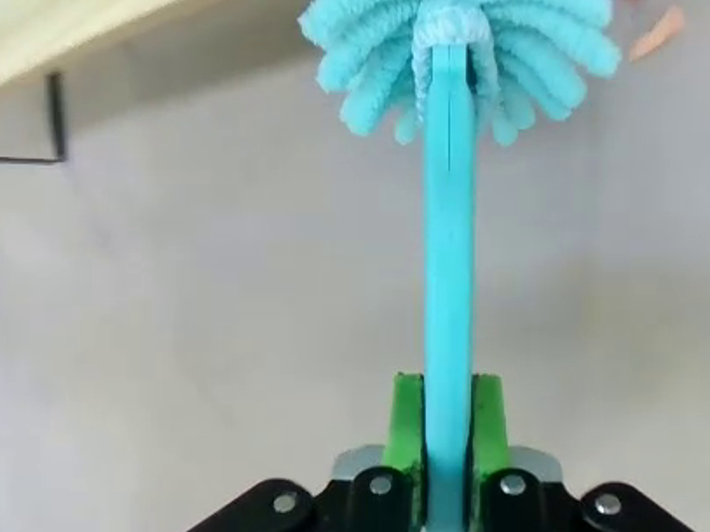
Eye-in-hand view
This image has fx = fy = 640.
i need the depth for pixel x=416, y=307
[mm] 375
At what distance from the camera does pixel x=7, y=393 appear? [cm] 59
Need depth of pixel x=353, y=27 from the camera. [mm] 132
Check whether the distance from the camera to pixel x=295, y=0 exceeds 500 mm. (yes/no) No.
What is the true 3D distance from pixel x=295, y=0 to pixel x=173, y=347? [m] 0.27
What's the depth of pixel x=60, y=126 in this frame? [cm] 50
